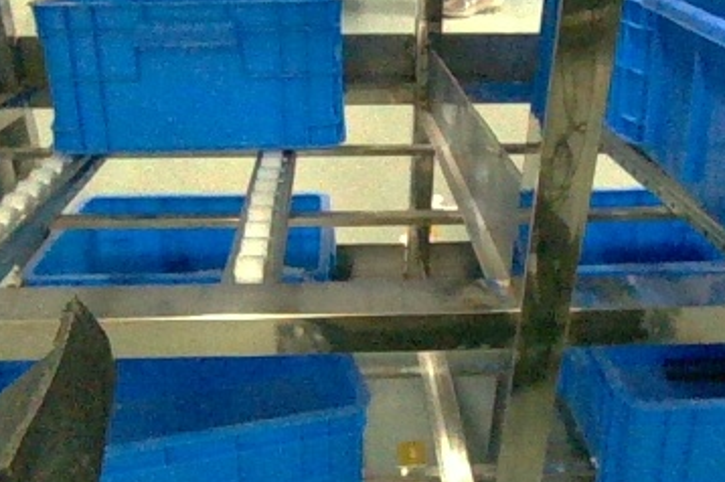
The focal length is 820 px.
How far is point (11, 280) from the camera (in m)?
0.716
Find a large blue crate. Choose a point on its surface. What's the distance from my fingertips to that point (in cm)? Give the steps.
Where the fingertips would meet: pixel (456, 354), depth ≈ 10.0 cm
Large blue crate: pixel (169, 59), depth ≈ 84.8 cm
Forward = object depth - fingertip depth = 84.8 - 10.0 = 74.8 cm
Right of the fingertips ≈ -23.2 cm
Down from the fingertips ≈ -13.6 cm
Distance = √(forward² + right² + down²) = √(74.8² + (-23.2)² + (-13.6)²) = 79.5 cm
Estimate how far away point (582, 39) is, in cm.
48.2
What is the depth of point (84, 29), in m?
0.830
